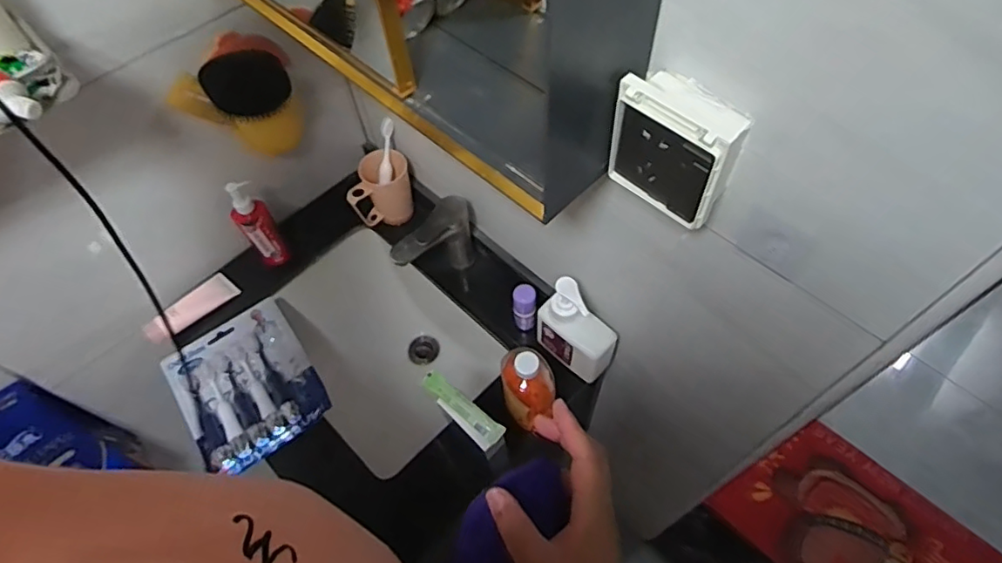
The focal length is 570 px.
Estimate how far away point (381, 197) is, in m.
0.955
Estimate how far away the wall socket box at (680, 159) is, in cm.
46.4
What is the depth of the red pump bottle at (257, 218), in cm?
91.8
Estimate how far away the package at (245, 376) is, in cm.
88.0
